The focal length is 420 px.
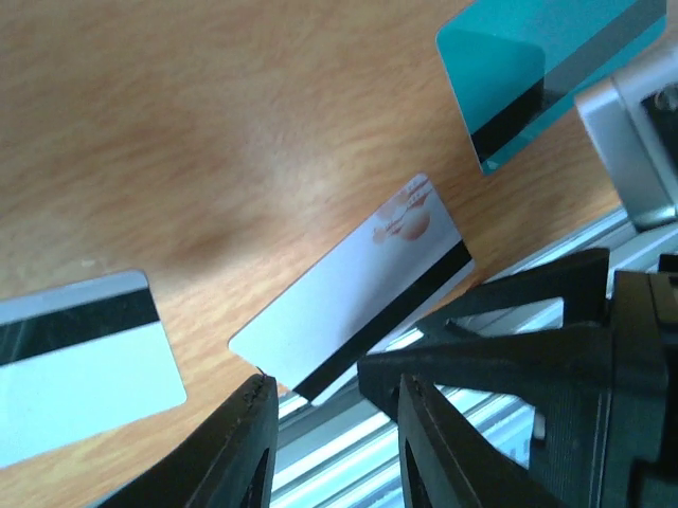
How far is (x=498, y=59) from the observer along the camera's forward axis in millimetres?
125

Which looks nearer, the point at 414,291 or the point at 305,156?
the point at 305,156

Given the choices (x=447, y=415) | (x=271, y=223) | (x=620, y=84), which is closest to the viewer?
(x=447, y=415)

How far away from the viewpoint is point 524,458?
257mm

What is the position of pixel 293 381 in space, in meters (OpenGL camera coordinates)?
(-0.016, -0.049, -0.154)

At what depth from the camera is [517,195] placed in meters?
0.158

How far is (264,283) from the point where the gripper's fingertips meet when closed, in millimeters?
47

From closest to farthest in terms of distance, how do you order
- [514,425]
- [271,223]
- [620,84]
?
1. [620,84]
2. [271,223]
3. [514,425]

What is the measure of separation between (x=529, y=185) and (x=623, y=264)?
9.7 cm

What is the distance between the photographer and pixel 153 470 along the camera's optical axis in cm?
5.7

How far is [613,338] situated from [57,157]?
13.3 cm

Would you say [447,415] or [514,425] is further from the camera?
[514,425]

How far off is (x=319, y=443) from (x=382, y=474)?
50mm

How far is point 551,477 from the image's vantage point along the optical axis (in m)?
0.099

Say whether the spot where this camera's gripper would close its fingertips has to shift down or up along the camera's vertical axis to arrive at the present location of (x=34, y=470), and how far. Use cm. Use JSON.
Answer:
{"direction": "down", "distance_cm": 3.3}

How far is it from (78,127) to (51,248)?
0.099 feet

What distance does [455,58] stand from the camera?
0.390 ft

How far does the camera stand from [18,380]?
110 millimetres

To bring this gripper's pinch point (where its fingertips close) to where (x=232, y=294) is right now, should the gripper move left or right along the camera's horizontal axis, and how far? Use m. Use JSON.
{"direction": "left", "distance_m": 0.032}

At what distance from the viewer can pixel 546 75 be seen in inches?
5.34

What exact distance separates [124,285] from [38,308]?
0.067 feet

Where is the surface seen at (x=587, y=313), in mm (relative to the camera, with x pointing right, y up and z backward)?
(93, -23, -153)

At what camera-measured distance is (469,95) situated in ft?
0.417

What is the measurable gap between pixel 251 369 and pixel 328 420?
62 mm

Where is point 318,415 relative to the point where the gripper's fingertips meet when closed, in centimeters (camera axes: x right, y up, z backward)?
(-0.9, -4.1, -9.3)

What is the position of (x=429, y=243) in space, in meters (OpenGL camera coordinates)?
(0.034, 0.003, -0.150)

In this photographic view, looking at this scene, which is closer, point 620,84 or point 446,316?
point 620,84
